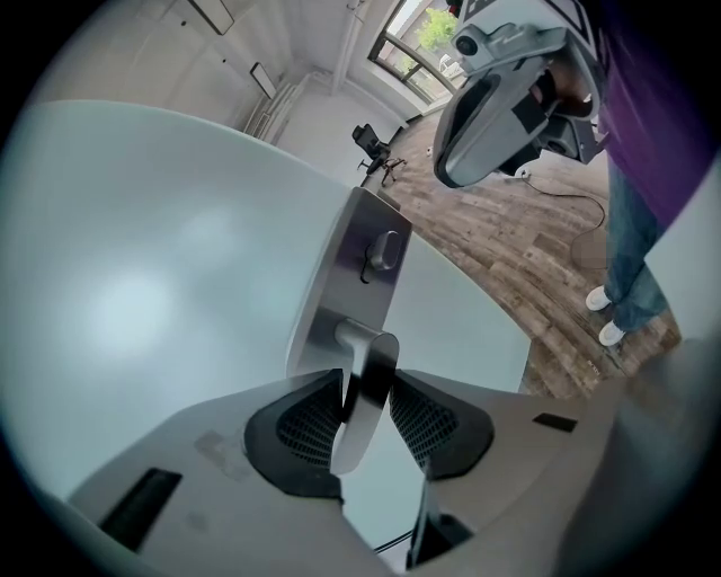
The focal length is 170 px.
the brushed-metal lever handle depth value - 0.08 m.
